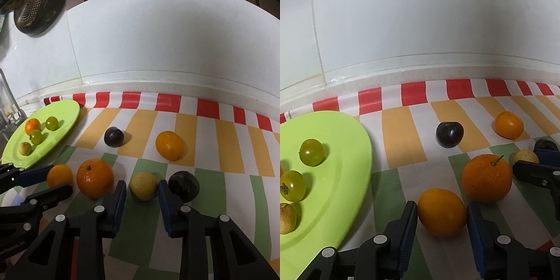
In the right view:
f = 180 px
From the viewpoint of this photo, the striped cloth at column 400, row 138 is 0.198 m away.
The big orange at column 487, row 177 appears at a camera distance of 0.118 m.
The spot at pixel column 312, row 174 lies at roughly 0.157 m from the camera.
